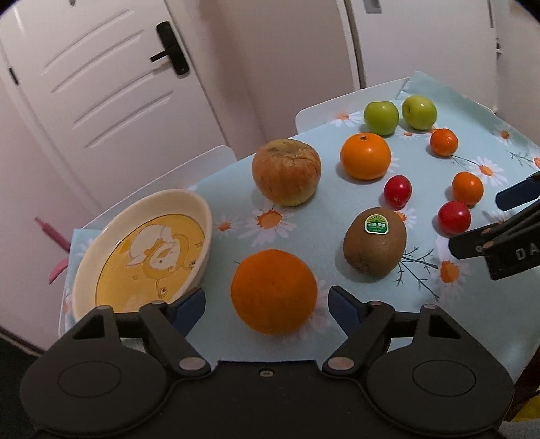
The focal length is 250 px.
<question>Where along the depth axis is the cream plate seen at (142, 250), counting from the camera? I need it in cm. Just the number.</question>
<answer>28.4</answer>
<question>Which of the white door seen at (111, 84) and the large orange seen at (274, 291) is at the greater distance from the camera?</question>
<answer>white door</answer>
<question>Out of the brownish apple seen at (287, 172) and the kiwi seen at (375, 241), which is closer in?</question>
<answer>kiwi</answer>
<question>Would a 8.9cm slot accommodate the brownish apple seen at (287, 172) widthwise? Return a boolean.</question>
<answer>true</answer>
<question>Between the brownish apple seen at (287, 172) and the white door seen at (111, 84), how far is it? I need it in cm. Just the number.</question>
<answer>107.6</answer>
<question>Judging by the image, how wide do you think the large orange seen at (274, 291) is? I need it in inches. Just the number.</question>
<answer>2.4</answer>
